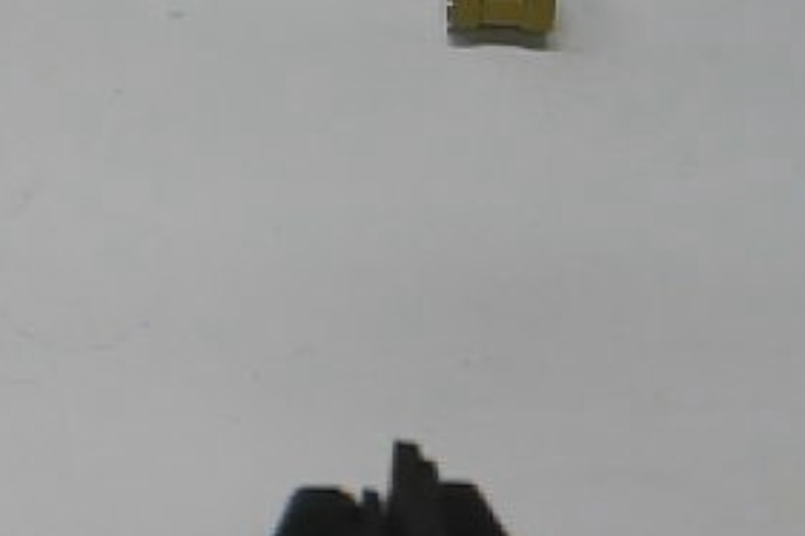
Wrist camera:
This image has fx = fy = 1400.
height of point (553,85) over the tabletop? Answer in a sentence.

It's 0 mm up.

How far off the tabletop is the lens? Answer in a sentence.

It's 317 mm up.

